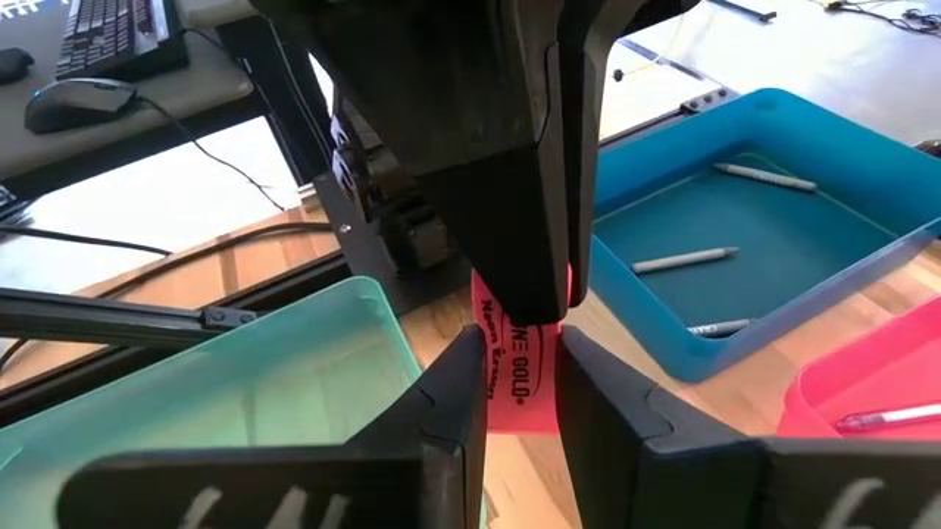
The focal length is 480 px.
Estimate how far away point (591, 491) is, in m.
0.077
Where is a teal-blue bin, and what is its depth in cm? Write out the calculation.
Location: (821, 240)
Edges: (599, 296), (877, 133)
Span in pixels = √((877 - 599)² + (296 - 133)²) = 322 px
Real span ≈ 26.1 cm
Distance = focal length · real span / span in pixels = 480 · 26.1 / 322 = 38.9 cm
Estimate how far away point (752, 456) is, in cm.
3.9
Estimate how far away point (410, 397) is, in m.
0.071
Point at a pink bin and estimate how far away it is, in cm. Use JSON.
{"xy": [877, 375], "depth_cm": 31.0}
